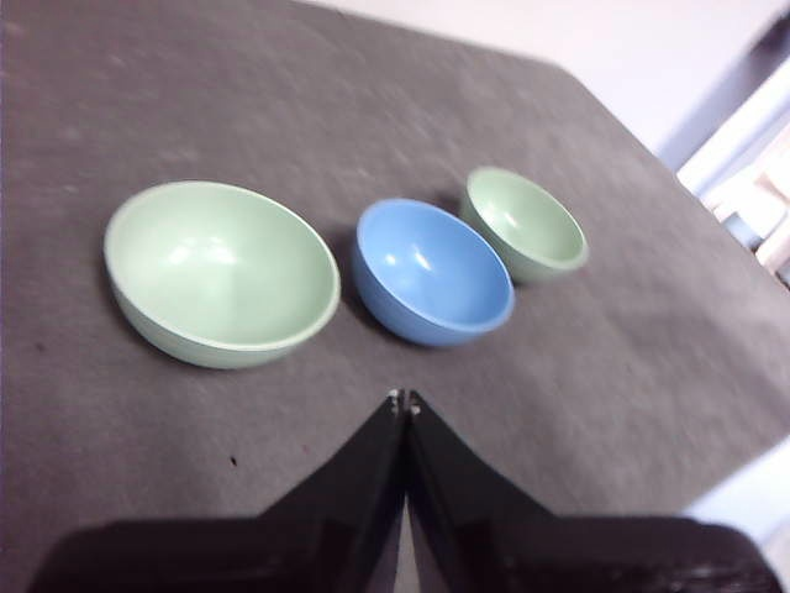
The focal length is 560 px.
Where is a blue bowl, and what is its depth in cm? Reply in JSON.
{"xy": [436, 271], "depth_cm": 50.1}
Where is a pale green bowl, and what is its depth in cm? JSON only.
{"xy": [221, 271], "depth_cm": 40.1}
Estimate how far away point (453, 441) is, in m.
0.104
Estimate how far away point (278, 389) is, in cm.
36.6
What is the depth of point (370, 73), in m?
0.742
